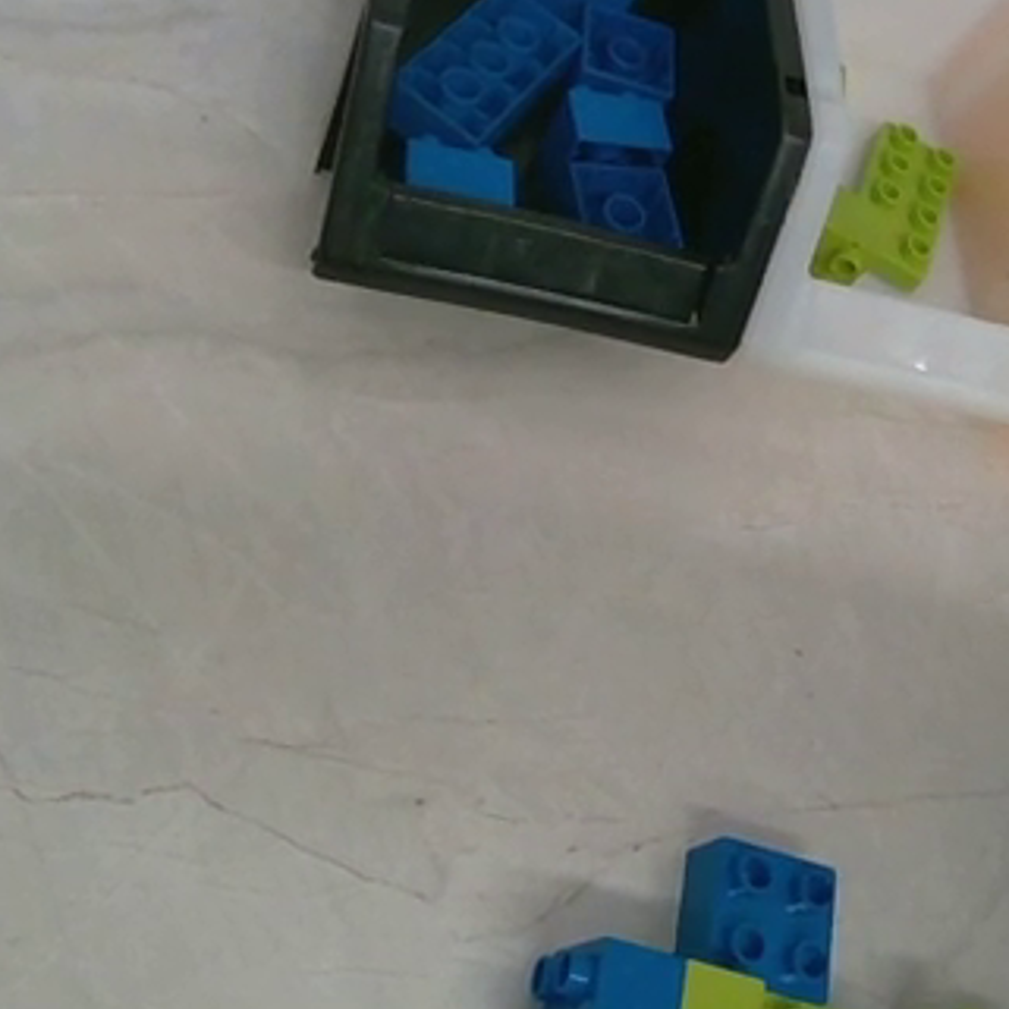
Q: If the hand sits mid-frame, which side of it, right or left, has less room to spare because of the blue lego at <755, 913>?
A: right
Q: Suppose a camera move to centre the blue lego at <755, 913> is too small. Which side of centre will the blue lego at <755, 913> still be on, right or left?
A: right
